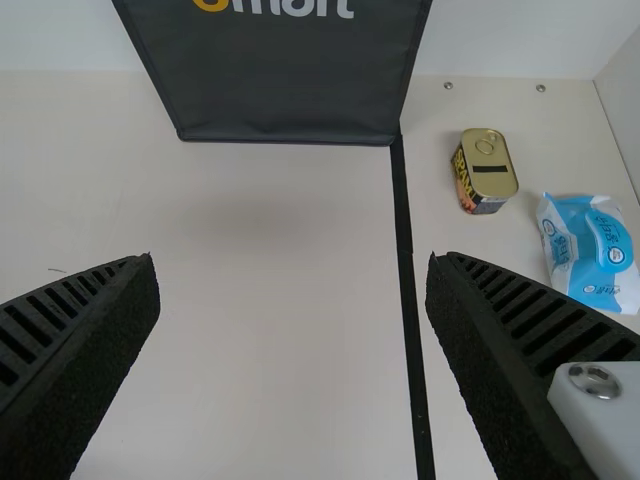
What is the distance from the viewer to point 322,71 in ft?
1.44

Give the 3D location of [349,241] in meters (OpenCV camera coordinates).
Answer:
(0.035, 0.002, 0.480)

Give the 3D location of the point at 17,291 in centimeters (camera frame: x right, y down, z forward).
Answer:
(-35.1, 6.0, 44.9)

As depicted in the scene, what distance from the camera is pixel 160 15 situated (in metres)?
0.38

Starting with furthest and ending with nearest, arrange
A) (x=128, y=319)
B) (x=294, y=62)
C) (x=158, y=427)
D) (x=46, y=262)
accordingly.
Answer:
(x=46, y=262) → (x=294, y=62) → (x=158, y=427) → (x=128, y=319)

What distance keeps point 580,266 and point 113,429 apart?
50.8cm

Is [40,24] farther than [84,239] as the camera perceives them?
Yes

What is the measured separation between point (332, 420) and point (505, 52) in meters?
0.55

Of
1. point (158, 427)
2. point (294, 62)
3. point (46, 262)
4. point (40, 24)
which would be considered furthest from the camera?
point (40, 24)

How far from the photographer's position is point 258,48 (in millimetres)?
411

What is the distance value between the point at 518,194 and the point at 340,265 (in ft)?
0.84

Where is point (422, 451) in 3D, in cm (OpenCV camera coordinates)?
(10.0, 20.9, 38.4)

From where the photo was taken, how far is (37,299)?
3.33 inches

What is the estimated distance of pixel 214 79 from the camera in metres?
0.45

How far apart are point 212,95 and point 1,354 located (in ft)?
1.49

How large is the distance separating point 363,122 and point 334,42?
0.12 meters

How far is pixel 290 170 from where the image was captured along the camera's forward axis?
522 mm

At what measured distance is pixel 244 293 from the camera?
0.45 m

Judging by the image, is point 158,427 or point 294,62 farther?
point 294,62

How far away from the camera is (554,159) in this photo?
1.761 ft

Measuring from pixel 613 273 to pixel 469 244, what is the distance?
0.15 m

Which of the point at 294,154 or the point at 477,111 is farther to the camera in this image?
the point at 477,111

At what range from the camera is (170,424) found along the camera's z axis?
15.39 inches
